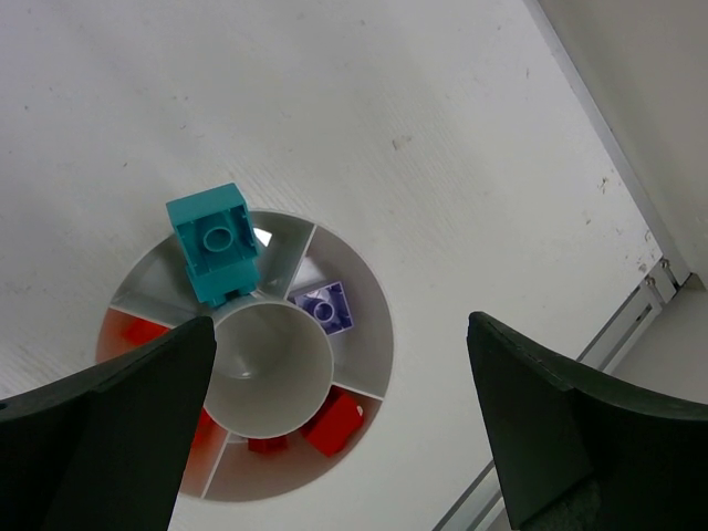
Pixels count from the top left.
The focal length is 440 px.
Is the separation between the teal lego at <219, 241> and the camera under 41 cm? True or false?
True
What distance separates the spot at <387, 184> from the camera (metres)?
Approx. 0.340 m
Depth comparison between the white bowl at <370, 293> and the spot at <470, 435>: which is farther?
The spot at <470, 435>
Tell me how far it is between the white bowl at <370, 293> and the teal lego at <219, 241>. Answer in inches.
Approx. 3.6 in
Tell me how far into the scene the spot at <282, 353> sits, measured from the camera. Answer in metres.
Approx. 0.255 m
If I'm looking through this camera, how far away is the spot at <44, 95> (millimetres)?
Approx. 260 mm
